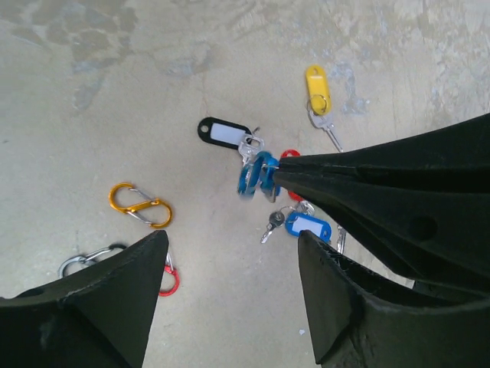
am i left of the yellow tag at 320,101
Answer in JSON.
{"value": true}
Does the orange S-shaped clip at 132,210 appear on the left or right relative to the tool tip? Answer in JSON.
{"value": "left"}
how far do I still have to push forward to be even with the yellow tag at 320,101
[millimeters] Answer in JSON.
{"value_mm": 173}
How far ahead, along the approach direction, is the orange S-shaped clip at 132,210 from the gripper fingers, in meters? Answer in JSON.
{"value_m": 0.062}
